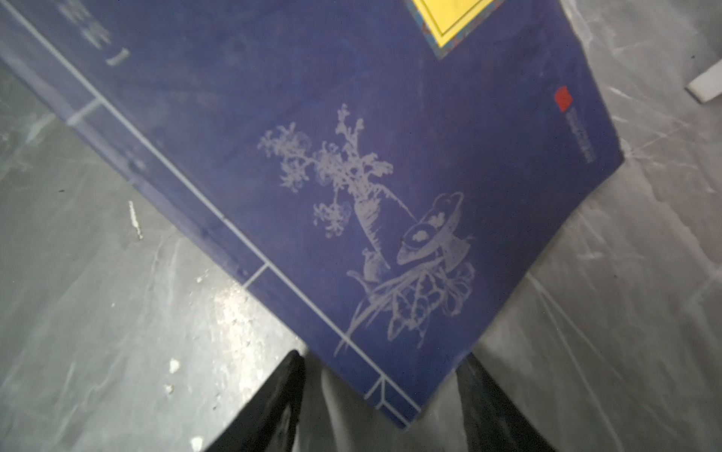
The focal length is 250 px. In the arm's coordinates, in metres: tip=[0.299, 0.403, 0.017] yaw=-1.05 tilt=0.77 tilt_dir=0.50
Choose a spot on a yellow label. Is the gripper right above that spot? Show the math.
Yellow label: pixel (447, 16)
Where the gripper would land: (374, 363)
Offset right in the picture ≈ 0.026 m
Offset up in the picture ≈ 0.111 m
Picture right, in the arm's axes = (cos(yaw), sin(yaw)) = (cos(-1.05), sin(-1.05)) = (0.498, -0.867)
Picture up, in the arm's axes = (-sin(yaw), cos(yaw)) = (0.867, 0.498)
Move = offset right · picture right + offset up · picture up = 0.026 · (0.498, -0.867) + 0.111 · (0.867, 0.498) = (0.109, 0.033) m
New position = tip + move = (0.299, 0.403) + (0.109, 0.033) = (0.408, 0.436) m
Distance to move = √(0.109² + 0.033²) = 0.114 m
Lined up (within 0.02 m)? 0.114 ≥ 0.02, so no
